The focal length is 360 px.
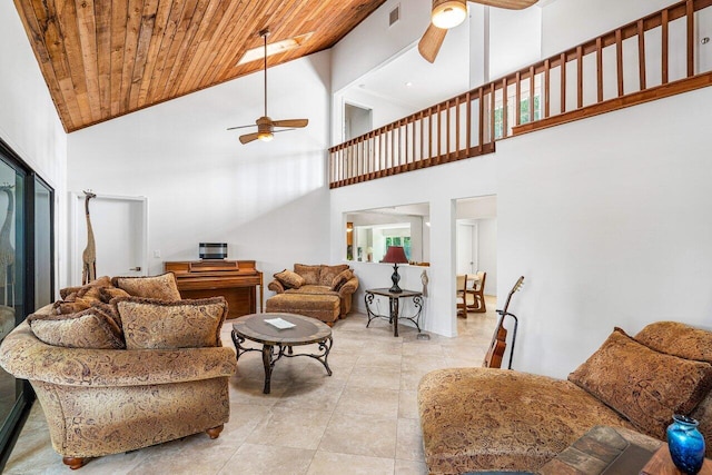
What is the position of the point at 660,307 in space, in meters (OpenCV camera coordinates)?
(2.25, 0.52, 2.64)

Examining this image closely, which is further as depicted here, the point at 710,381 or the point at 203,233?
the point at 203,233

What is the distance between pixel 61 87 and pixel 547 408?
5001 mm

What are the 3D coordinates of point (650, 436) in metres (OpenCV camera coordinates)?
(1.49, 1.01, 1.81)

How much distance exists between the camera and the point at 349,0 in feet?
19.0

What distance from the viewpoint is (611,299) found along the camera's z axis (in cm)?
291

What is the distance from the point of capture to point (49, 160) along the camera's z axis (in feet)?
12.4

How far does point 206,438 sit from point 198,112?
5446 millimetres

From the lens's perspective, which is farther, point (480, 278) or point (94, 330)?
point (480, 278)

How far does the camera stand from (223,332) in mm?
5340

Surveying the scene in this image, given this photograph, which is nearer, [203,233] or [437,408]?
[437,408]

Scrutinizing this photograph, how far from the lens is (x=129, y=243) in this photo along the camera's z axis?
5695 millimetres

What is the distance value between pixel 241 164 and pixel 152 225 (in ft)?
6.11

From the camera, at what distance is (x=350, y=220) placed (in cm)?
898

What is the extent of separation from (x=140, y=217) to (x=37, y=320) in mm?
3907

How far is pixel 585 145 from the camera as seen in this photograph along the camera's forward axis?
10.1ft

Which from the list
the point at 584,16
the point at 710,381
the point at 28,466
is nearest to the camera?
the point at 710,381

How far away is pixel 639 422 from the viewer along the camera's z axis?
74.5 inches

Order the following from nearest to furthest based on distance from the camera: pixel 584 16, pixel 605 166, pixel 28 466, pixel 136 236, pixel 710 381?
1. pixel 710 381
2. pixel 28 466
3. pixel 605 166
4. pixel 584 16
5. pixel 136 236

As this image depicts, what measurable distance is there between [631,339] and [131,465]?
10.6 ft

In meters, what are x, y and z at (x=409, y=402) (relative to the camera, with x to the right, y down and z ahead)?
(0.46, 1.40, 3.05)

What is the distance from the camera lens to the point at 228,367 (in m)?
2.31

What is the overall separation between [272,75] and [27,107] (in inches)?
192
